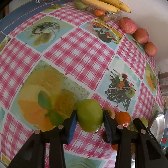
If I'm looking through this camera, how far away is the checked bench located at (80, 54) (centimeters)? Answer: 16 centimeters
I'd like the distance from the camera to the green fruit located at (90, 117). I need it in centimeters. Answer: 10 centimeters
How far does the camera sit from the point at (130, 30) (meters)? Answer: 0.22 meters
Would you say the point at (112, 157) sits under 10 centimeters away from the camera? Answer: no
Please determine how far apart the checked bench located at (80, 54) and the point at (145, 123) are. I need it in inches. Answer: 9 inches
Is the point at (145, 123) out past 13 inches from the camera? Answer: no
